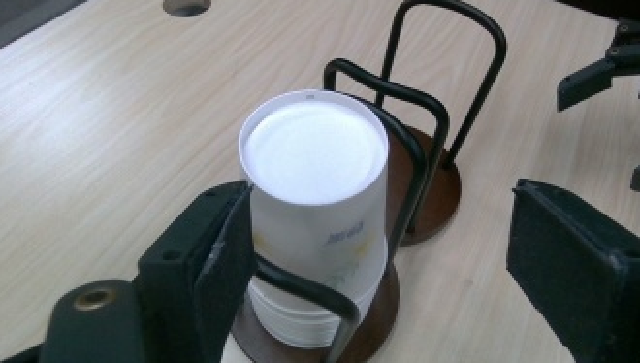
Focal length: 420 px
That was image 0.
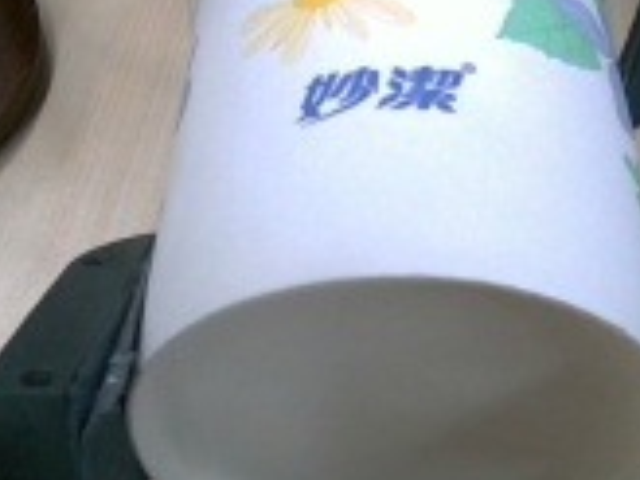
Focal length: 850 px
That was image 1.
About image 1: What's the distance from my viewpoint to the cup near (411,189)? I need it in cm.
6.3 cm
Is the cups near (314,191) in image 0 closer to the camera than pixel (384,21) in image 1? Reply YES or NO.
NO
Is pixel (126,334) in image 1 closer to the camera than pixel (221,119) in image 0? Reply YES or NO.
YES
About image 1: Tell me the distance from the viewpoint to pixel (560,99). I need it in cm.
7.1 cm
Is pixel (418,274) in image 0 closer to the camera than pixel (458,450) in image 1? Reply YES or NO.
NO
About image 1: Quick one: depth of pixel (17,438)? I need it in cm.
6.6 cm
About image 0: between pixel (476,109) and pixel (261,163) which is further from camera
Pixel (476,109)
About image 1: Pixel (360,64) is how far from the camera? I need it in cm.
7.0 cm
